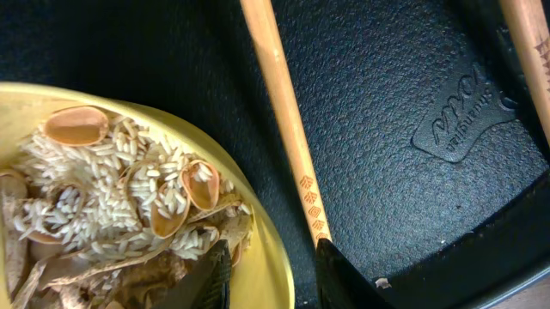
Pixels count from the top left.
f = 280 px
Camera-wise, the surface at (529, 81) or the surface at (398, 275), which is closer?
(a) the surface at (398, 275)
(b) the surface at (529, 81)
(b) the surface at (529, 81)
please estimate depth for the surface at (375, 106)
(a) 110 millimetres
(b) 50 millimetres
(a) 110 millimetres
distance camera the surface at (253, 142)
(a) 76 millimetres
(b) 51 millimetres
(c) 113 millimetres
(c) 113 millimetres
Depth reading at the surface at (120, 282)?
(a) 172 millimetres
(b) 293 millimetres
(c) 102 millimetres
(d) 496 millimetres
(c) 102 millimetres
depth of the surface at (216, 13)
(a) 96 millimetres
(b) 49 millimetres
(a) 96 millimetres
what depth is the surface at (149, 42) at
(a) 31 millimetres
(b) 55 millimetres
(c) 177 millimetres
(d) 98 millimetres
(d) 98 millimetres
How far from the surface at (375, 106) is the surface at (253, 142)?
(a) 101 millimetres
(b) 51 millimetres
(b) 51 millimetres
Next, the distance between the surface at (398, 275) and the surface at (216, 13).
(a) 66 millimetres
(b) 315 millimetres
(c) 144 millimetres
(c) 144 millimetres
